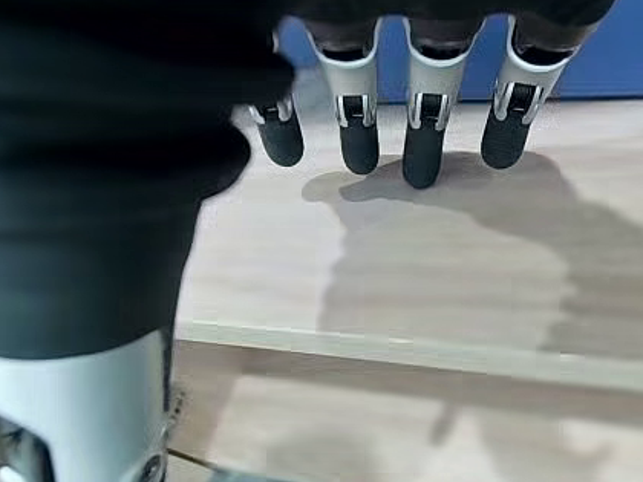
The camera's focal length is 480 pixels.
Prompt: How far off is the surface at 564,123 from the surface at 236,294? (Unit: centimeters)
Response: The distance is about 16.6 cm.

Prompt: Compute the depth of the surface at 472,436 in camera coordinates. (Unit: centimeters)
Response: Maybe 49.8 cm.

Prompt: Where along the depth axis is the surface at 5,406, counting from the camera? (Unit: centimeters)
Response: Roughly 6.1 cm.

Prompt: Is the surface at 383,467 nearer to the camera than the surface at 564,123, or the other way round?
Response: Closer: the surface at 564,123

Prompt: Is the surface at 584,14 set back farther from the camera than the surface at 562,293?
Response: No

